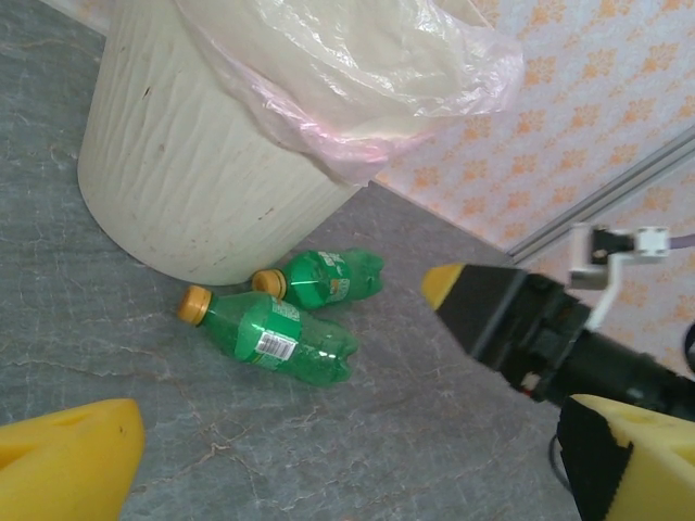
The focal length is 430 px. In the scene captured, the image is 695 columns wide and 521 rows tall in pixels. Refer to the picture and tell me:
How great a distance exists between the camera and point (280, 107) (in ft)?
0.800

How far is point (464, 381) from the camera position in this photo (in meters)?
0.576

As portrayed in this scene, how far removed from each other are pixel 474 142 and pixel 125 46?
0.613 meters

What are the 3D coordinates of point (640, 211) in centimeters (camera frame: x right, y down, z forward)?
(57.9, -9.8, 82.2)

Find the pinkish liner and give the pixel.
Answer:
(357,76)

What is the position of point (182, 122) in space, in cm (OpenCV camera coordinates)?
(-10.1, -8.8, 26.9)

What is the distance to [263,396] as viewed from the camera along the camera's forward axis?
0.375 meters

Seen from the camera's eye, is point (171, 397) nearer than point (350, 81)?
No

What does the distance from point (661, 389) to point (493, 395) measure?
0.379 metres

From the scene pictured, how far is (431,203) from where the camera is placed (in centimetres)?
85.5

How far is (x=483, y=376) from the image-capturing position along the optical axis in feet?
2.006

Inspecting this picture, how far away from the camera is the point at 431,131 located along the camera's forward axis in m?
0.293

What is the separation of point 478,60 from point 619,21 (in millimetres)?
553

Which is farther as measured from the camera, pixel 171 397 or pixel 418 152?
pixel 418 152

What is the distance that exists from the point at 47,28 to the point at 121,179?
0.913ft

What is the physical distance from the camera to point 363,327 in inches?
20.05

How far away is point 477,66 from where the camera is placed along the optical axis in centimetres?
23.1
